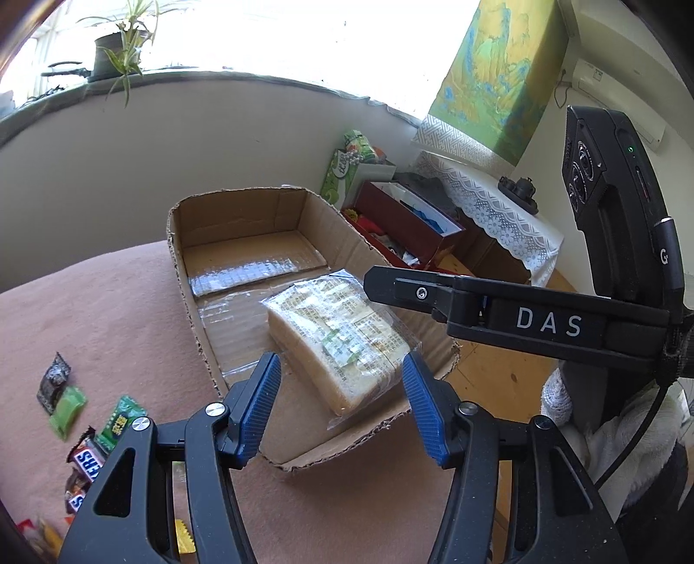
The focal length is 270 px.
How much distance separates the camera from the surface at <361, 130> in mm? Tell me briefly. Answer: Looking through the camera, the surface at <361, 130> is about 777 mm away.
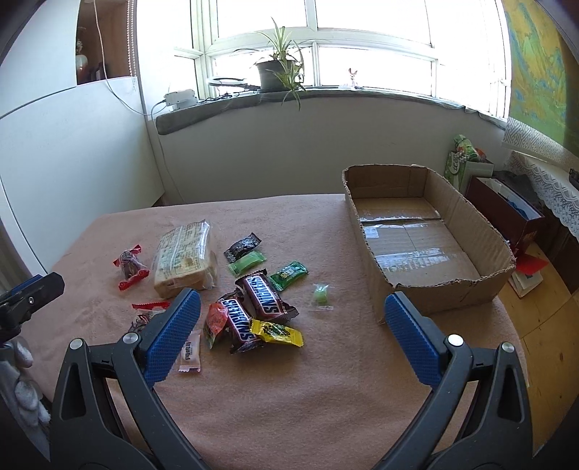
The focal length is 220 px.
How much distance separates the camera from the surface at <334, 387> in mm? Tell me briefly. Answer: Looking through the camera, the surface at <334, 387> is about 146 mm away.
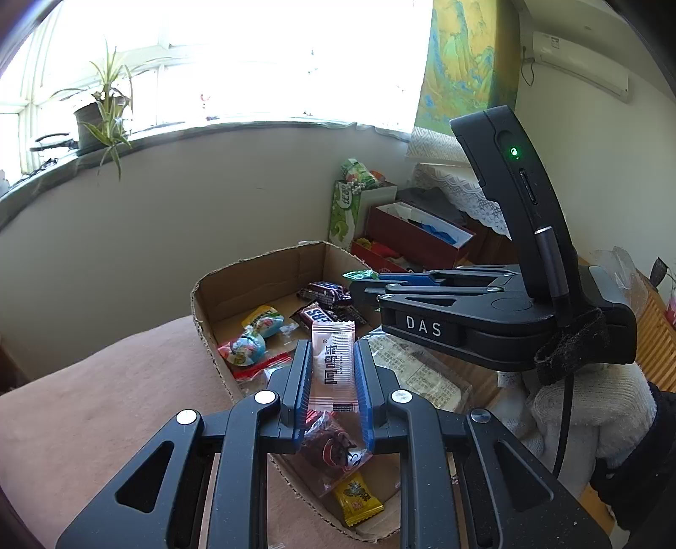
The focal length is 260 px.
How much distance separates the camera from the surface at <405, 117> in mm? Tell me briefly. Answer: Looking through the camera, the surface at <405, 117> is about 1702 mm away.
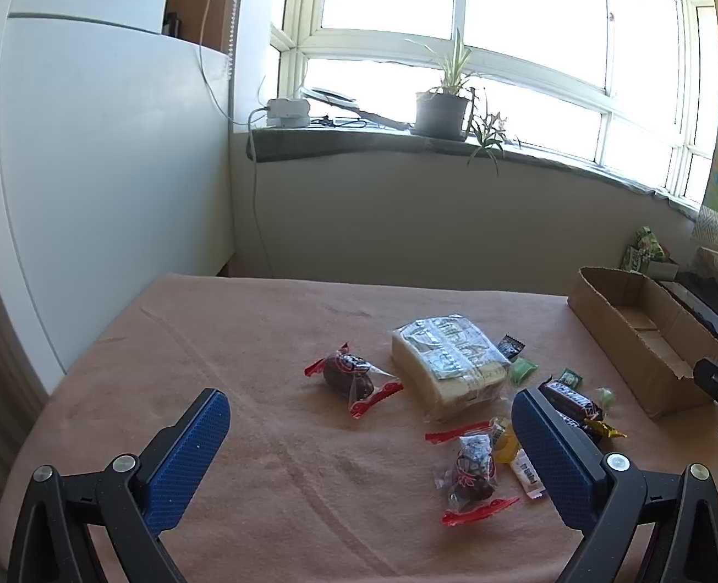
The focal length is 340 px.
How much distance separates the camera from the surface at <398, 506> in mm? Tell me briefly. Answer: Looking through the camera, the surface at <398, 506> is about 198 mm away.
